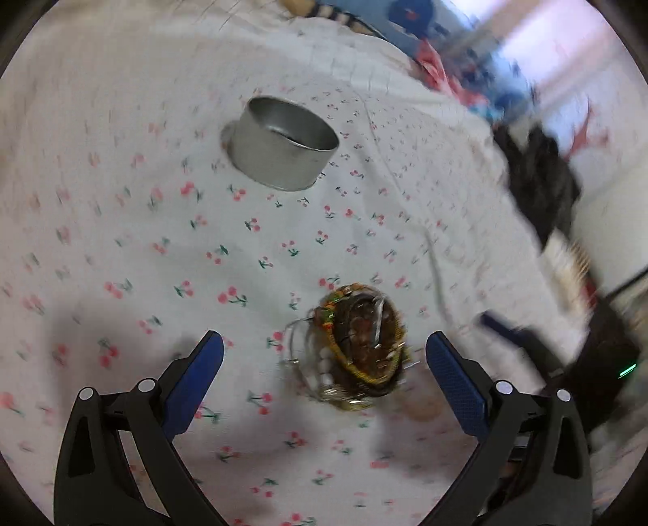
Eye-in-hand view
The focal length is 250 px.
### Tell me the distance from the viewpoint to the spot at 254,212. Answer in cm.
Depth: 19.7cm.

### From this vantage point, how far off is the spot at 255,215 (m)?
Close to 0.196m.

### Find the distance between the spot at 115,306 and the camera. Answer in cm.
Approximately 11.7cm.

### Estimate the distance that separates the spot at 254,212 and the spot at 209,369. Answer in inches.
Roughly 5.3in.

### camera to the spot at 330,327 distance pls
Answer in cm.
Maybe 17.0cm.

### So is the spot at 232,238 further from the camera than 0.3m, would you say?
no

